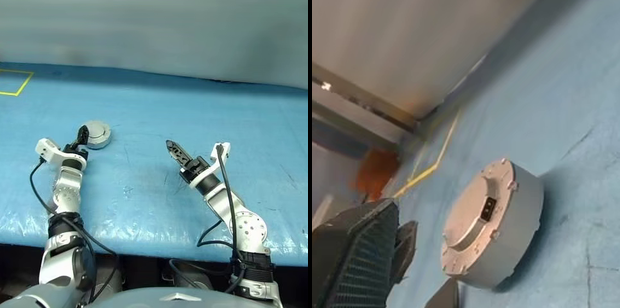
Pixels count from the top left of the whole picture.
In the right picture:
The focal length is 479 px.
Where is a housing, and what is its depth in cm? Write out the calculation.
Pixel: (495, 220)
Endpoints: (460, 281), (522, 168)
Size in the image = sqrt((522 - 460)^2 + (281 - 168)^2) = 129 px
Actual size ≈ 9.8 cm
Distance from the camera = focal length * actual size / size in the image = 479 * 9.8 / 129 = 36.4 cm
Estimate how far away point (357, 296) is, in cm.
7.7
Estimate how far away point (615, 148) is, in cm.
32.9
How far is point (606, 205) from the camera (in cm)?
30.7
